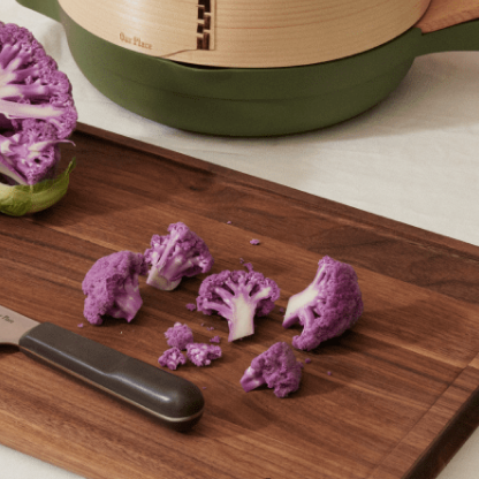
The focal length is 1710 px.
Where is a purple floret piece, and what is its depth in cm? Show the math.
Position in the image: (325, 304)
Endpoints: (297, 348), (350, 266)
Size in pixels = √((350 − 297)² + (348 − 266)²) = 98 px
Real size ≈ 5.9 cm
Depth = focal length × real size / size in pixels = 1710 × 5.9 / 98 = 102.9 cm
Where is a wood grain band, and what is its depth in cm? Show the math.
Position in the image: (241, 7)
Endpoints: (58, 0), (424, 10)
Size in pixels = √((424 − 58)² + (10 − 0)²) = 366 px
Real size ≈ 25.2 cm
Depth = focal length × real size / size in pixels = 1710 × 25.2 / 366 = 117.7 cm
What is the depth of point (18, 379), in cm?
103.1
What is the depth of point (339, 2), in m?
1.163
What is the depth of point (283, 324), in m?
1.059
